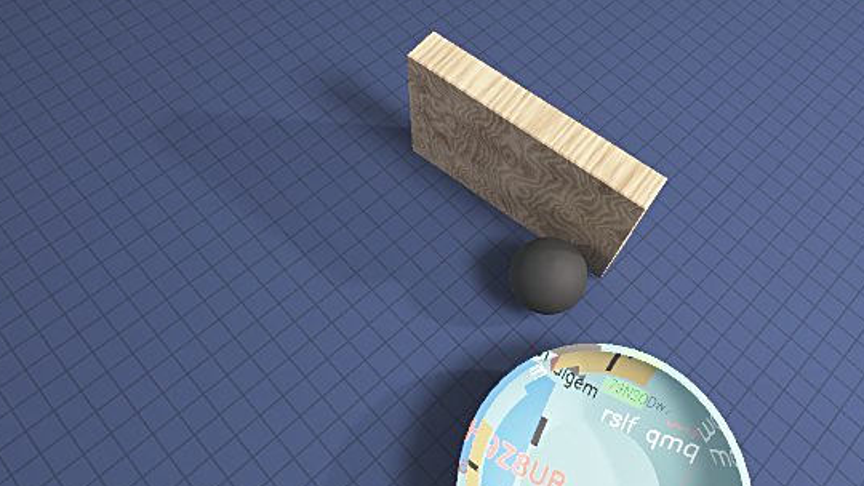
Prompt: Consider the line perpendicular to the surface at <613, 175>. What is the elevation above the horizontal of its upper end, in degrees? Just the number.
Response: 88

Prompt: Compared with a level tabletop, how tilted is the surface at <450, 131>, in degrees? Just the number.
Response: 90

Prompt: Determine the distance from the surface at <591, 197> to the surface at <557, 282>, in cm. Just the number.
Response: 4.4

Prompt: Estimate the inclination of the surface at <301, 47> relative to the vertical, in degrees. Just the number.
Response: 90

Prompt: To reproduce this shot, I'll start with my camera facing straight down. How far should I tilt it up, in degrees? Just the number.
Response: 25

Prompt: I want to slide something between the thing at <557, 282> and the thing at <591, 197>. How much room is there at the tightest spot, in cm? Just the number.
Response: 0.5

